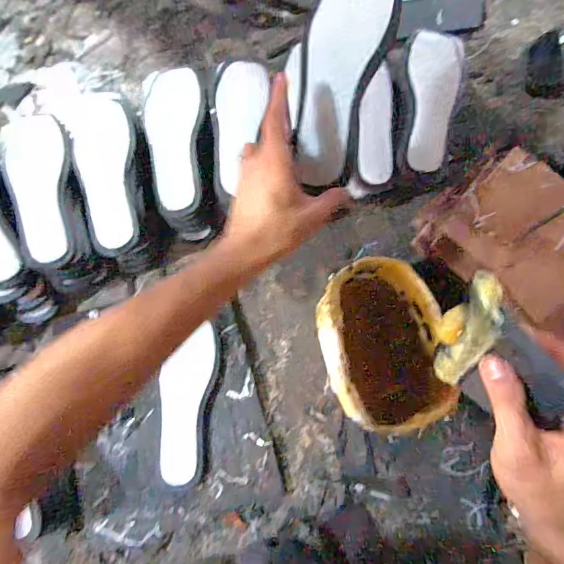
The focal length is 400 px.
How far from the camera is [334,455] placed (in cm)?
56.0

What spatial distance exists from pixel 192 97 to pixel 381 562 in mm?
671

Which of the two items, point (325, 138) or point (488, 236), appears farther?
point (488, 236)

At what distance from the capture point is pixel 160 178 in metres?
0.55

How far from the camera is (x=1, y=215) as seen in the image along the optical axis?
528 millimetres

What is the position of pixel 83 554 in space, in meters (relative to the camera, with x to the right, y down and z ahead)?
(-0.268, 0.367, 0.511)

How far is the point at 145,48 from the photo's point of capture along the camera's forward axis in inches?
28.77

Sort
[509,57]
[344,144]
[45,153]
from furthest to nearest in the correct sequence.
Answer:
[509,57] > [45,153] > [344,144]

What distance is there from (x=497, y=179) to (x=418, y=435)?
1.194ft

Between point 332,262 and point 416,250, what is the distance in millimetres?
122

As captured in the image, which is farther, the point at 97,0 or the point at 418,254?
the point at 97,0

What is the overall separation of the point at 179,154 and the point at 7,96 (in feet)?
1.31

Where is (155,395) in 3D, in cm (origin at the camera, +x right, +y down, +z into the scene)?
(-17.7, 15.8, 54.5)

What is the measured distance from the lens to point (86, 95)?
70.0 centimetres

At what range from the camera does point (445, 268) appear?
57.9 cm

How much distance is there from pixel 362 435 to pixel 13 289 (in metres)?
0.52

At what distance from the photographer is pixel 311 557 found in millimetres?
514

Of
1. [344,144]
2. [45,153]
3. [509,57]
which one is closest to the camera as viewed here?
[344,144]

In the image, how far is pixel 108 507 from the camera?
1.726ft

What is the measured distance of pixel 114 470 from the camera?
0.53 meters

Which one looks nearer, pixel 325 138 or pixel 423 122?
pixel 325 138

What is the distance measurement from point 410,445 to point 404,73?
526 millimetres

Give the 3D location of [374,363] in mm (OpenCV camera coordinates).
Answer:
(130, 117, 584)
